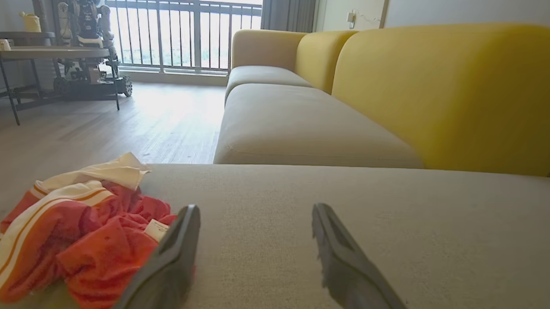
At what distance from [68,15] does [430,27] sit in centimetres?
265.3

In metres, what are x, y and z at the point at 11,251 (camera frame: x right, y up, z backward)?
(-0.224, -0.082, -0.221)

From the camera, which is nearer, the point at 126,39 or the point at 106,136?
the point at 106,136

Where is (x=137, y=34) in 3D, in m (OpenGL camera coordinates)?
(-1.684, 1.465, -3.462)

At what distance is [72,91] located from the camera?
241.3 cm

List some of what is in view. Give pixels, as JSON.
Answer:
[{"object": "balcony window", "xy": [183, 14]}]

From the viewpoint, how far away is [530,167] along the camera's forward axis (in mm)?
755

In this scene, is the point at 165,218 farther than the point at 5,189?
No

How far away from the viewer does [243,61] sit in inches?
111.31

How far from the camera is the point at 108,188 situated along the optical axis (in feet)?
1.131

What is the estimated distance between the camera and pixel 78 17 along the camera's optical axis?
2.283m

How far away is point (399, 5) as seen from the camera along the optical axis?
1.668 metres

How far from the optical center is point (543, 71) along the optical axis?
2.243ft

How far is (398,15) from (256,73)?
37.63 inches

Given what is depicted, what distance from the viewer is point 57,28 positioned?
2608 mm

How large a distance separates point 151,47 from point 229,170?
11.888 feet

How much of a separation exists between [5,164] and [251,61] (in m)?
2.096

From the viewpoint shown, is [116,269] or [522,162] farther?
[522,162]
